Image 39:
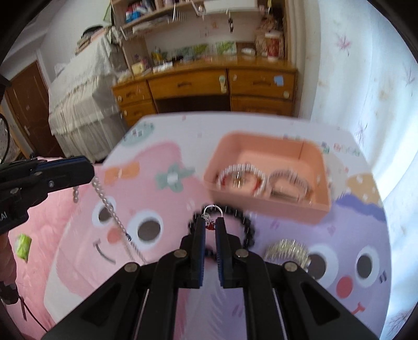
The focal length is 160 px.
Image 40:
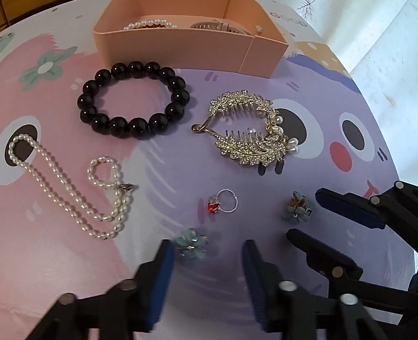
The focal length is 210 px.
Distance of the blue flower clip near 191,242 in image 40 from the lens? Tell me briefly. About 13.0 centimeters.
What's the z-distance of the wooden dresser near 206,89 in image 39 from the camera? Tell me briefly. Estimated at 76.5 centimeters.
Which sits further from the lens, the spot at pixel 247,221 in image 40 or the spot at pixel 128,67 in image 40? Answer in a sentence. The spot at pixel 128,67 in image 40 is further.
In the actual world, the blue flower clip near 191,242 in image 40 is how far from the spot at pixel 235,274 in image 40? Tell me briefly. ~3.7 centimeters
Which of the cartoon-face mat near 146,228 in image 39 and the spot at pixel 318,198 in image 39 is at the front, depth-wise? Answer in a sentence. Pretty sure it's the spot at pixel 318,198 in image 39.
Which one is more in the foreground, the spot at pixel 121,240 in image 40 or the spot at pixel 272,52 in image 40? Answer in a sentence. That's the spot at pixel 121,240 in image 40.
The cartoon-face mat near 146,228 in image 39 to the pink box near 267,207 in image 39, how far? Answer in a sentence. I get 18.3 centimeters.
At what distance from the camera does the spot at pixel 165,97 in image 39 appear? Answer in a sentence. That's 86.5 centimeters.
